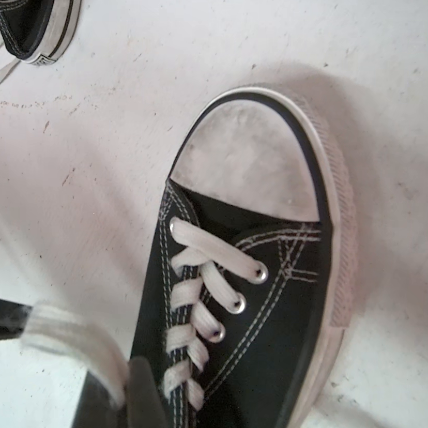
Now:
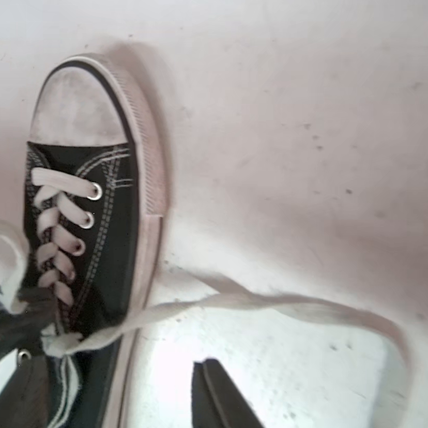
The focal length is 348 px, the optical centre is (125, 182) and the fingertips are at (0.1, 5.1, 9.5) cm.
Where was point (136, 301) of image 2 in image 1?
out of view
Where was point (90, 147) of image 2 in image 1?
[265, 215]
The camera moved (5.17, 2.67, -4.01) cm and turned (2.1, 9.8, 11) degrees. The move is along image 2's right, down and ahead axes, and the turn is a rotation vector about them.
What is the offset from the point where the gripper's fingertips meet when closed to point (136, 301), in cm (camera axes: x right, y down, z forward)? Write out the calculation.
Match in image 1: out of view, so can't triangulate
Depth by eye: about 18.4 cm
Right of the camera: about 0.6 cm
Down from the camera: about 5.9 cm
Offset = (right, down, depth) - fingertips = (0.6, 5.9, 18.4) - (0.1, 5.1, 9.5) = (0.5, 0.8, 8.9) cm
Between the fingers? no
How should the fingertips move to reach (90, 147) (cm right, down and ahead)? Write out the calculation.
Match in image 1: (265, 215)
Lens distortion: small
With the camera's turn undone = (265, 215) rotated by (-2.1, -9.8, -11) degrees = (205, 205)
Disparity in x = 205 - 90 = 115 px
Pixels from centre = 205 - 125 = 80 px
Depth = (focal length * move right - pixels from centre * move ahead) / disparity = (348 * 5.17 - 80 * (-4.01)) / 115 = (1799.16 - (-320.8)) / 115 = 2119.96 / 115 = 18.4 cm
Right of the camera = (x - centre x) * depth / focal length = (90 - 125) * 18.4 / 348 = -1.9 cm
Down from the camera = (y - centre y) * depth / focal length = (147 - 182) * 18.4 / 348 = -1.9 cm
Offset = (right, down, depth) - fingertips = (-1.9, -1.9, 18.4) - (0.1, 5.1, 9.5) = (-2.0, -7.0, 8.9) cm
Between the fingers? no
